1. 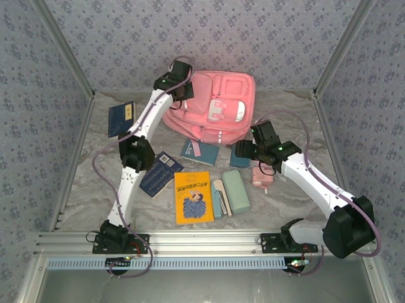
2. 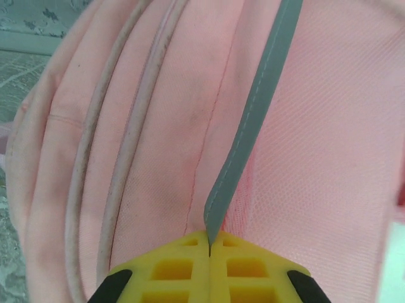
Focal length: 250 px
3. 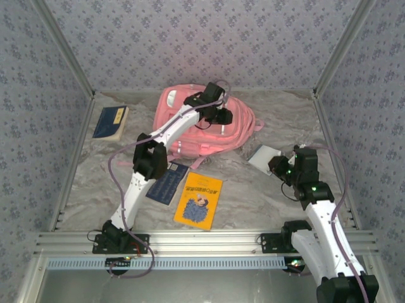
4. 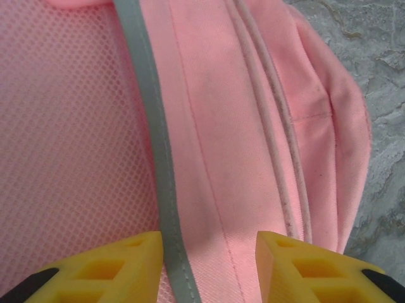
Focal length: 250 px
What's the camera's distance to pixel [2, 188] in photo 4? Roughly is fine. approx. 75 millimeters
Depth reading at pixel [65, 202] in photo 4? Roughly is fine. approx. 76 millimeters
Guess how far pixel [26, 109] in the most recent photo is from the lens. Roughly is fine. approx. 73 millimeters
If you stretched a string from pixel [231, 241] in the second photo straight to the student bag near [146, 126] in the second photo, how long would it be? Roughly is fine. approx. 60 millimeters
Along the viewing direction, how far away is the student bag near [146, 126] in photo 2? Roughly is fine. approx. 108 millimeters
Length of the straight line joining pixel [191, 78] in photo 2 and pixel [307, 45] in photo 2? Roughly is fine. approx. 55 millimeters
